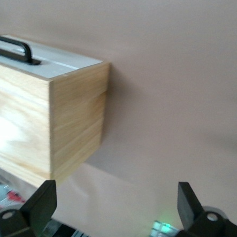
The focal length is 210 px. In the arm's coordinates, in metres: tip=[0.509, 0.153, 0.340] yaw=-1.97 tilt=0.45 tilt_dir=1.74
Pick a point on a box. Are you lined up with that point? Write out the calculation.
Box: pixel (24, 115)
Spot straight below the gripper: (183, 87)
Error right in the picture ~ -0.253 m
Error up in the picture ~ -0.024 m
Picture right, in the arm's axes = (cos(yaw), sin(yaw)) = (cos(-1.97), sin(-1.97)) = (-0.389, -0.921)
Picture up, in the arm's axes = (-sin(yaw), cos(yaw)) = (0.921, -0.389)
Move = error right * picture right + error up * picture up = -0.253 * (-0.389, -0.921) + (-0.024) * (0.921, -0.389) = (0.076, 0.242) m
Goal = tip + move = (0.509, 0.153) + (0.076, 0.242) = (0.585, 0.395) m
Length of the move = sqrt(0.076**2 + 0.242**2) = 0.254 m
Lined up (within 0.02 m)? 0.254 >= 0.02, so no
